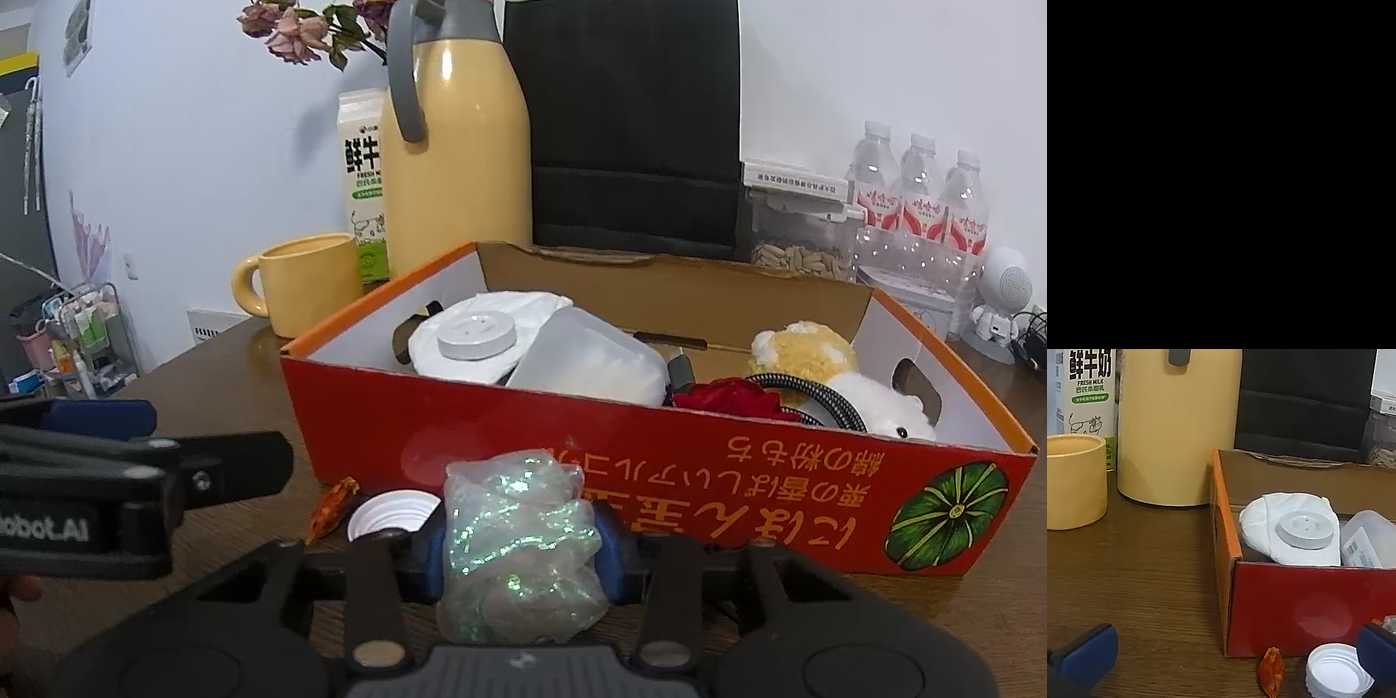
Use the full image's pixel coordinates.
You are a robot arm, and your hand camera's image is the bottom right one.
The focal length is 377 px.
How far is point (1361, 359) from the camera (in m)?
0.46
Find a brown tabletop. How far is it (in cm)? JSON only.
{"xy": [1089, 581], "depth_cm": 27.7}
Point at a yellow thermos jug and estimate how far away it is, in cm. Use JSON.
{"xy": [1183, 399], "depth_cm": 36.1}
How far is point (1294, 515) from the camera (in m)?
0.28
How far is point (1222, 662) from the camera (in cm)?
21.9
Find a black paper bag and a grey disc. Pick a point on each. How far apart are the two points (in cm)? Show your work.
Black paper bag: pixel (1306, 359), depth ≈ 47.6 cm
Grey disc: pixel (1301, 528), depth ≈ 26.5 cm
Difference across the image ≈ 24.3 cm
Depth difference = 47.6 − 26.5 = 21.1 cm
Straight-line distance = √(difference across the image² + depth difference²) = √(24.3² + 21.1²) = 32.2 cm
